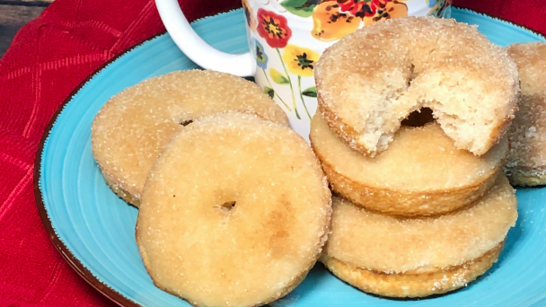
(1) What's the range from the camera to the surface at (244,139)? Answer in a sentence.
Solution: I'd say 39.6 cm.
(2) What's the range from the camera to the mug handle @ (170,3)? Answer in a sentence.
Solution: I'd say 48.4 cm.
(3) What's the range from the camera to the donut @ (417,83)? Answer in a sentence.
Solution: I'd say 38.2 cm.
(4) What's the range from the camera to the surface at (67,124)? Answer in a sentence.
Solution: I'd say 45.3 cm.
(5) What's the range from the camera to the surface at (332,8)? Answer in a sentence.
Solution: I'd say 42.4 cm.
